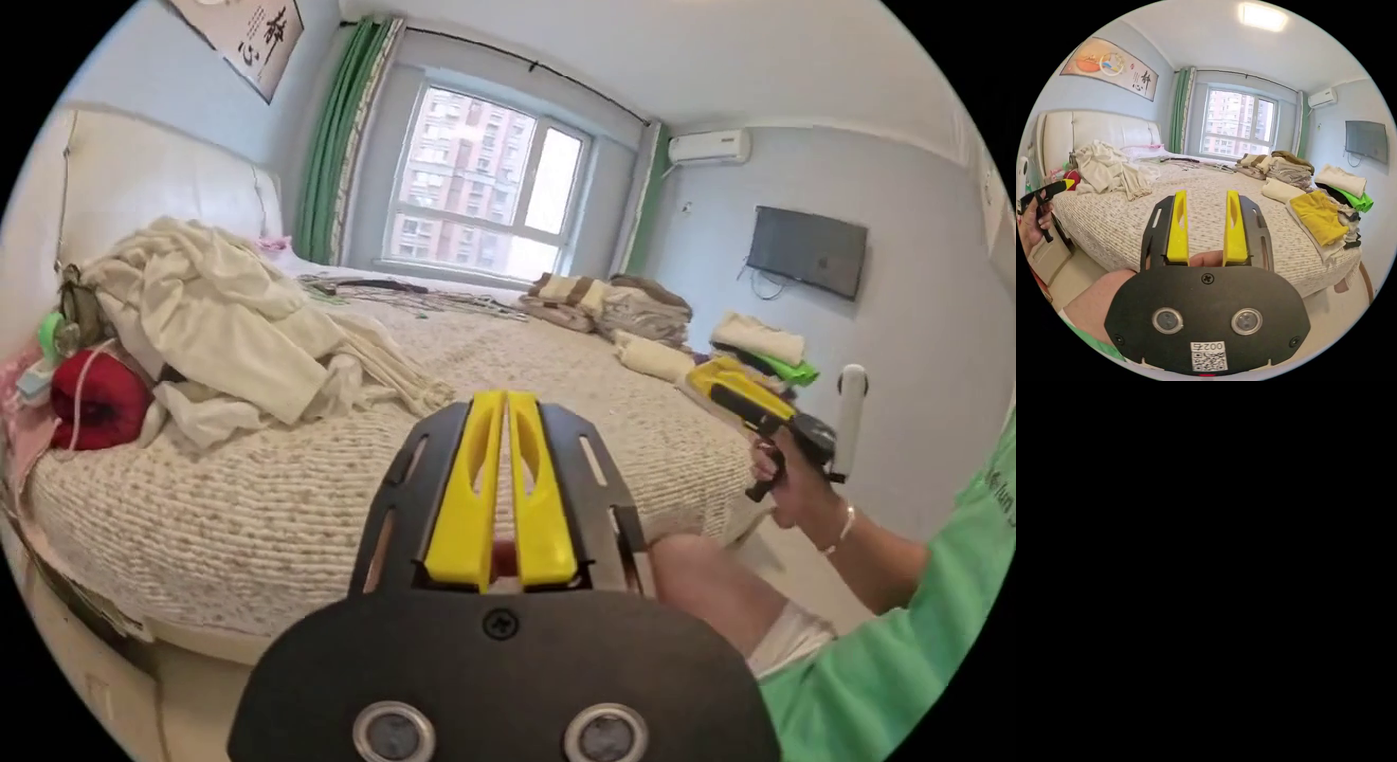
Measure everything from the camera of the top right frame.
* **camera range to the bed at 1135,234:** 275 mm
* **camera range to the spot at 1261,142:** 2681 mm
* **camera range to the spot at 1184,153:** 2630 mm
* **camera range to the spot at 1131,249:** 243 mm
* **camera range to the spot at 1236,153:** 2876 mm
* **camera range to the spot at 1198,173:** 1024 mm
